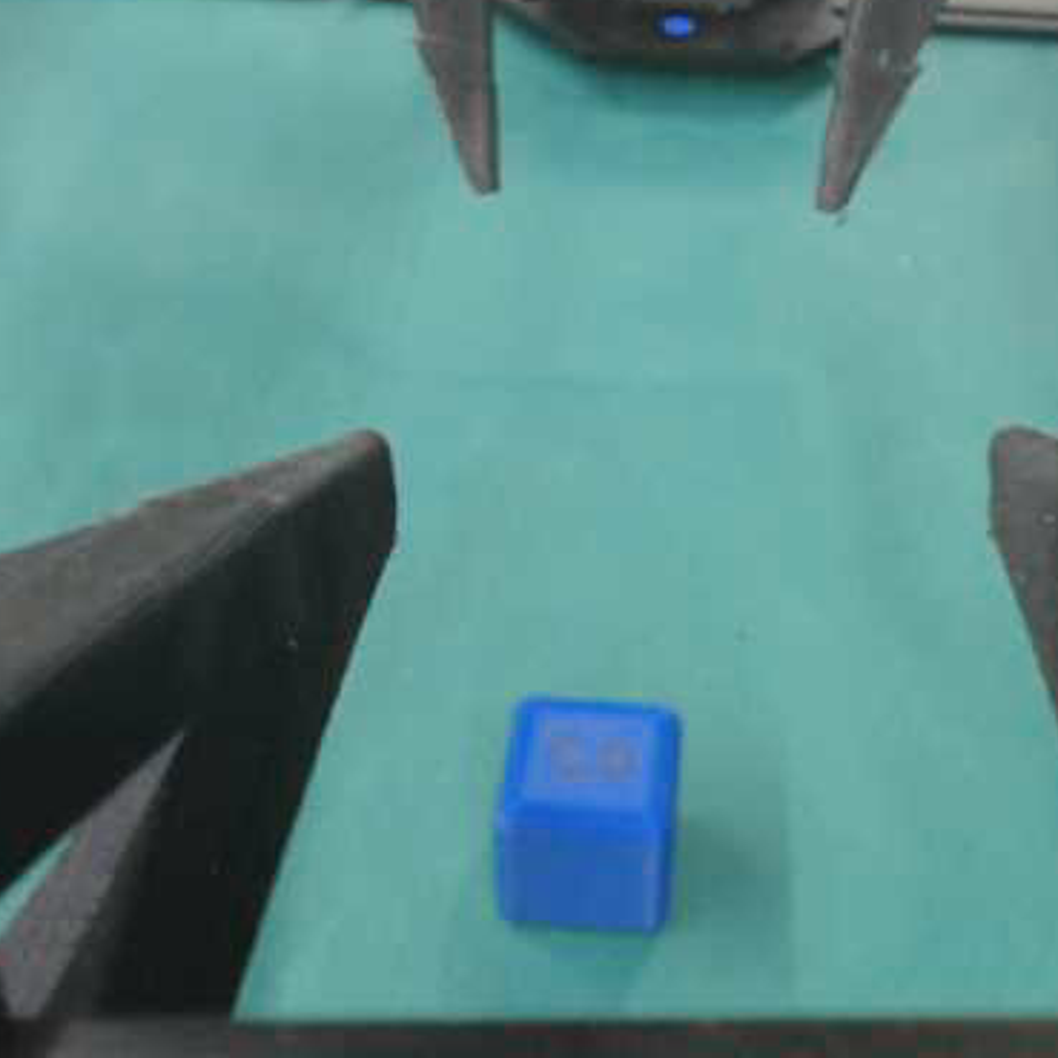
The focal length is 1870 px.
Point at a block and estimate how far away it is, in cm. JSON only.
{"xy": [586, 812], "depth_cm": 40.4}
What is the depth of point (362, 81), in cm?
70.0
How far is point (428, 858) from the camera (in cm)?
44.2
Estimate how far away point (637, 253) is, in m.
0.635
